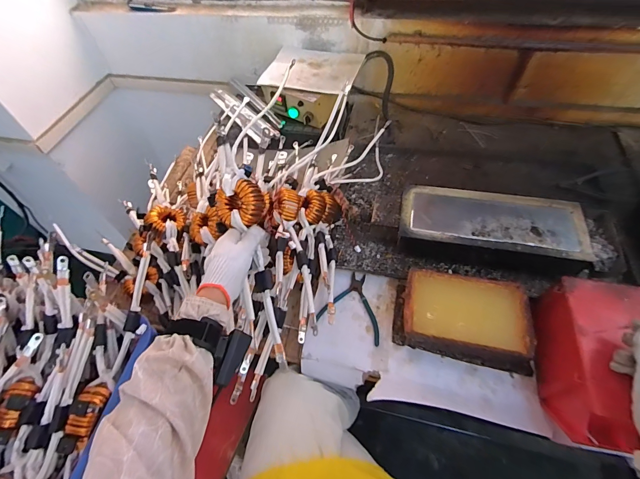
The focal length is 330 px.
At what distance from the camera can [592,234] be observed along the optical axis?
0.621 metres

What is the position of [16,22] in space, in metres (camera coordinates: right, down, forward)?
(-0.878, -0.628, 0.956)

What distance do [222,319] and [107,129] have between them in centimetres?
110.7

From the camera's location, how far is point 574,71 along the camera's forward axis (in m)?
0.863

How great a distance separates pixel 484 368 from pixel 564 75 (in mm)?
811

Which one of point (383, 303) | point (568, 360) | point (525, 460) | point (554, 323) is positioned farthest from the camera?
point (525, 460)

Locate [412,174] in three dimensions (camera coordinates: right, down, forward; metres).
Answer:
(0.240, -0.169, 0.854)

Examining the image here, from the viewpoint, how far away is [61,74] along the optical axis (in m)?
1.077

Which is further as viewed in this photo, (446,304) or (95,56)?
(95,56)

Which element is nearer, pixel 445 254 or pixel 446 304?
pixel 446 304

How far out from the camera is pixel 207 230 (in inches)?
24.20

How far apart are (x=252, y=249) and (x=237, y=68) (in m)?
0.856

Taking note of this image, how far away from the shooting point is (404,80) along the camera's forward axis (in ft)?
3.269

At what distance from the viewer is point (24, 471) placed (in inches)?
17.33

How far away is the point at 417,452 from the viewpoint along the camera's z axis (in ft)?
3.949

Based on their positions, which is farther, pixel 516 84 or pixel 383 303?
pixel 516 84

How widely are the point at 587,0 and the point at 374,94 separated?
1.740ft

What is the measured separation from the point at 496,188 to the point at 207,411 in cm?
77.5

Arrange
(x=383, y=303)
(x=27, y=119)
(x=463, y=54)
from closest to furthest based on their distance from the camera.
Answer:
(x=383, y=303)
(x=463, y=54)
(x=27, y=119)

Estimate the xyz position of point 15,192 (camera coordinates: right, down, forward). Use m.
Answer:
(-1.140, -0.175, 1.237)

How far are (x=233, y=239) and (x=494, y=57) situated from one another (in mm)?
860

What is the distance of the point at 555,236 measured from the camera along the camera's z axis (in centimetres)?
61.7

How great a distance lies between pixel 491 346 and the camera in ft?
1.741
